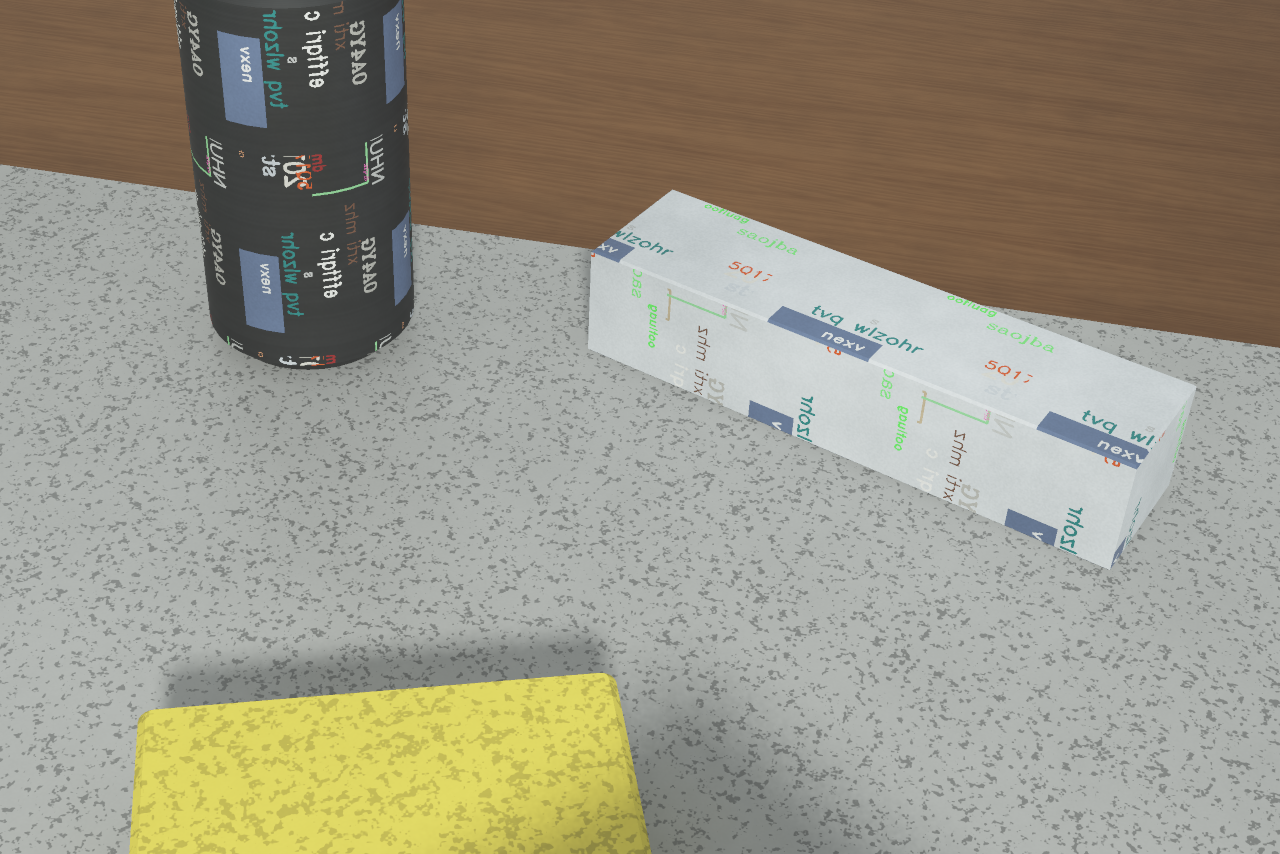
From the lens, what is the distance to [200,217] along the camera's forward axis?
23.01 inches

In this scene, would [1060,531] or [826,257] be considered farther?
[826,257]

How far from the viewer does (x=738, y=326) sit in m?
0.577

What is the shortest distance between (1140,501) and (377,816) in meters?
0.247

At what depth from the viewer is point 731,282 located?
22.99 inches

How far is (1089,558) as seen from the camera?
0.546 metres

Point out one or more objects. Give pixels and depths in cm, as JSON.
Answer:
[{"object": "box", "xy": [891, 373], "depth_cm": 55.3}]

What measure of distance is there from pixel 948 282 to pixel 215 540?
5.011 feet

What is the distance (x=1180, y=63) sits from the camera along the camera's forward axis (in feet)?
7.912

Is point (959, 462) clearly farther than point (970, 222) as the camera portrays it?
No

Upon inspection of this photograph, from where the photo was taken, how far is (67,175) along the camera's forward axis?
0.690m

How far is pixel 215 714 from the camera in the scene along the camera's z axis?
44.0 centimetres

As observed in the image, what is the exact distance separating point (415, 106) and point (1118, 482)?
179.6 centimetres

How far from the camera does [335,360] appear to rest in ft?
1.957

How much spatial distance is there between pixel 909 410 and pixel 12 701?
0.855ft

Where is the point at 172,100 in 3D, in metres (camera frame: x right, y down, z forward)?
(-0.547, -0.382, 2.219)

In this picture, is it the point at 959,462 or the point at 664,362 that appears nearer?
the point at 959,462

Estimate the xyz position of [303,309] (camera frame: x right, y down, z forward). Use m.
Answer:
(-0.103, -0.036, 0.582)
